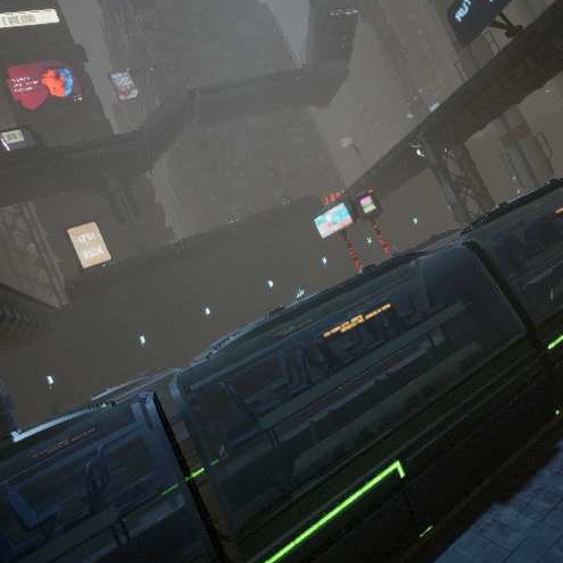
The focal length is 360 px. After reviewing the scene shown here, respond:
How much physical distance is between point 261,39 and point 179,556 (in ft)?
188

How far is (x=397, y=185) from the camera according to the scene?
1172 inches

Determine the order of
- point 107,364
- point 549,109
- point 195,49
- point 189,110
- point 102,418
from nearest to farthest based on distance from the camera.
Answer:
point 102,418
point 107,364
point 189,110
point 195,49
point 549,109

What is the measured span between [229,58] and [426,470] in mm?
55176

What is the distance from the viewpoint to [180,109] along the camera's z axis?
114ft

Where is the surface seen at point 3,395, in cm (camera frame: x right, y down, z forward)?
(-1125, 464, 1511)

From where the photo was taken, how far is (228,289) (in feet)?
104

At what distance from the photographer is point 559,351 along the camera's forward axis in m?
9.07

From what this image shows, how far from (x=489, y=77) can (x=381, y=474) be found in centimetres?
2098

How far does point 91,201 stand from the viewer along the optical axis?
3987 cm

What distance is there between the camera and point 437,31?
2402 inches

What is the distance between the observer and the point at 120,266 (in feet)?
98.3

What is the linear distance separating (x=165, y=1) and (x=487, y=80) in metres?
47.3

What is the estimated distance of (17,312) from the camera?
21584 mm

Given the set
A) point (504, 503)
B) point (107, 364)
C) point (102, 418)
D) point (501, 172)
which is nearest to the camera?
point (504, 503)

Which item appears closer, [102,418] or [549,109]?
[102,418]

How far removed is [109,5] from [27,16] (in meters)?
20.2

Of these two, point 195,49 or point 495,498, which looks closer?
point 495,498

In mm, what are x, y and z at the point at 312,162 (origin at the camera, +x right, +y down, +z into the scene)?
(4155, -16011, 48394)

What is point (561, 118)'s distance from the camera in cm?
5152

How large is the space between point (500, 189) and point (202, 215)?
1498 inches

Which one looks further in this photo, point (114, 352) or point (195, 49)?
point (195, 49)

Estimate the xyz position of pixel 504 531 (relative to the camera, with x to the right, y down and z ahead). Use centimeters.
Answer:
(402, 450, 649)
